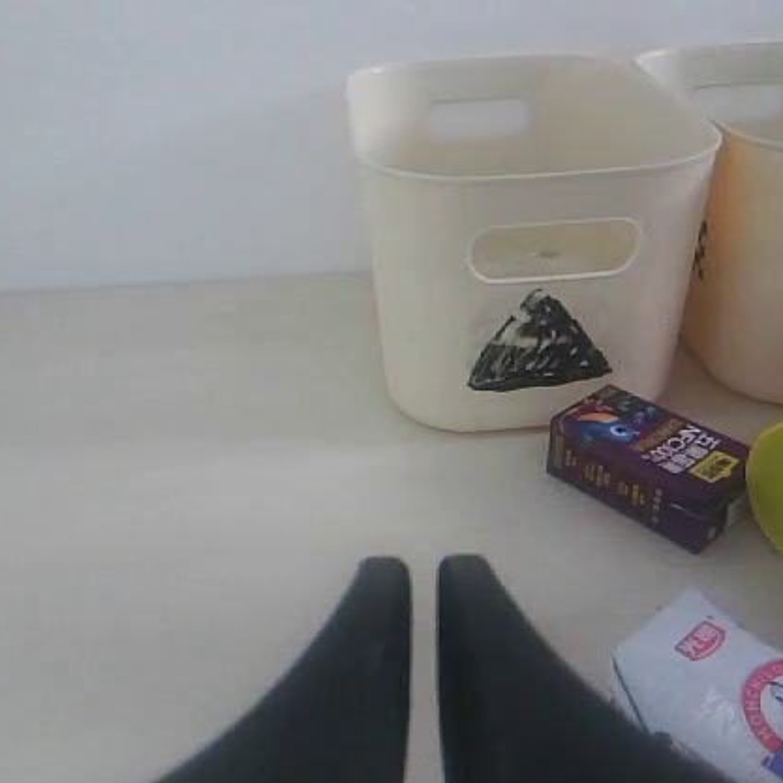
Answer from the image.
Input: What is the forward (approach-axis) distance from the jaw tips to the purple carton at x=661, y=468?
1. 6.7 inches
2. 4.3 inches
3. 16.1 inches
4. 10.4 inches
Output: 4. 10.4 inches
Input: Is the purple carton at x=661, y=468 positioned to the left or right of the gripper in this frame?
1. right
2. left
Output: 1. right
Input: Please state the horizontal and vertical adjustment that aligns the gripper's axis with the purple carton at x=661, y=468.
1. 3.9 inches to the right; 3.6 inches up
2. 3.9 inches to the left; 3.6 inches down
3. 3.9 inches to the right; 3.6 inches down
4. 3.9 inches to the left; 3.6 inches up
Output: 3. 3.9 inches to the right; 3.6 inches down
